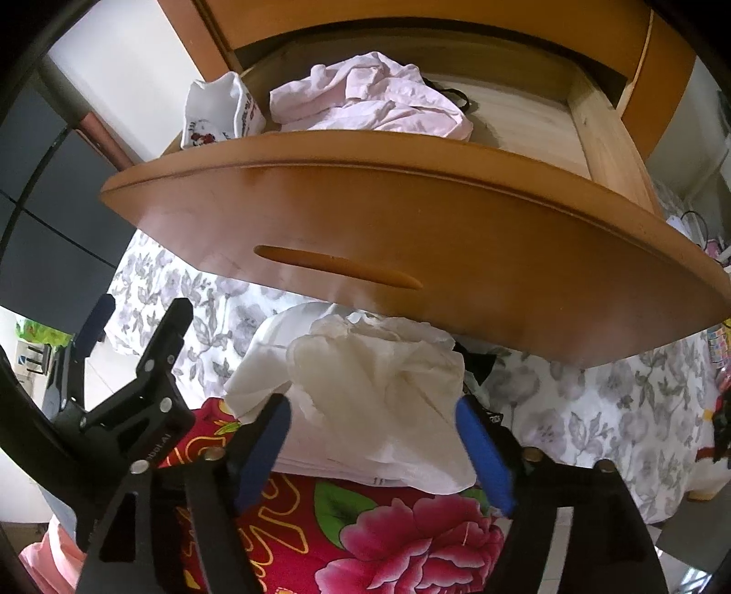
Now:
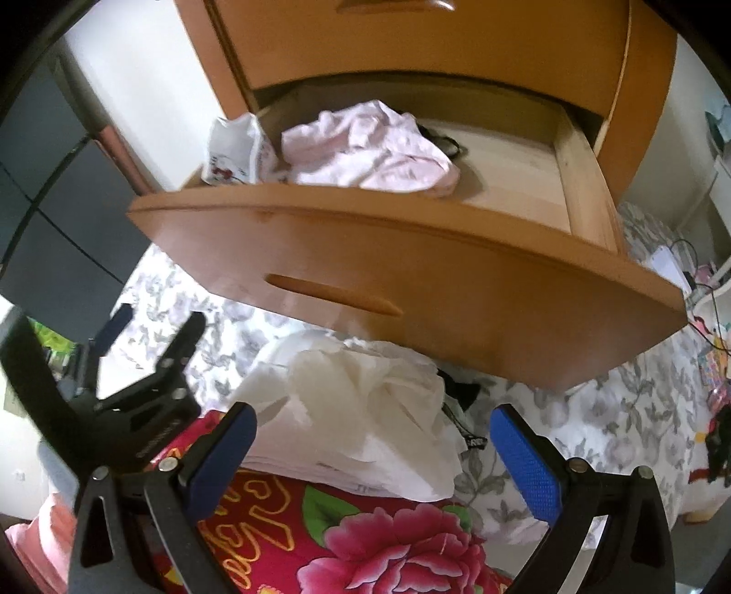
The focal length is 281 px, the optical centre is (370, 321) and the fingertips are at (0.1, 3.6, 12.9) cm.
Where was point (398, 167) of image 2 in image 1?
[404, 119]
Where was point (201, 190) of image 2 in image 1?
[181, 153]
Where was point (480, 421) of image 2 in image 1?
[496, 393]
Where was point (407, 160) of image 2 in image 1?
[413, 111]
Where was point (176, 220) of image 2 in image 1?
[156, 193]
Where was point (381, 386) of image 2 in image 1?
[398, 374]
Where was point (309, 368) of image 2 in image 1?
[312, 358]
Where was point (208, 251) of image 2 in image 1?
[194, 225]
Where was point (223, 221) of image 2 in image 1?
[208, 187]
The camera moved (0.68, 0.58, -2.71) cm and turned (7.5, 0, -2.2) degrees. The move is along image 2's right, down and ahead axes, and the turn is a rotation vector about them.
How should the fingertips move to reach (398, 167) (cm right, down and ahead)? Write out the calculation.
Same point in image 1: (404, 119)
Lens distortion: too large to triangulate
Depth by eye ≈ 20.9 cm
Right of the camera ≈ 2.3 cm
Down from the camera ≈ -12.8 cm
From the fingertips = (right, down, depth) − fingertips = (2.3, -12.8, 20.9) − (0.1, 3.6, 12.9) = (2.2, -16.4, 8.0) cm
Between the fingers? no
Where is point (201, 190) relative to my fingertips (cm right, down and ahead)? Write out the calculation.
Same point in image 1: (181, 153)
Lens distortion: too large to triangulate
Depth by eye ≈ 13.1 cm
Right of the camera ≈ -10.0 cm
Down from the camera ≈ -7.8 cm
From the fingertips = (right, down, depth) − fingertips = (-10.0, -7.8, 13.1) − (0.1, 3.6, 12.9) = (-10.1, -11.4, 0.2) cm
Between the fingers? no
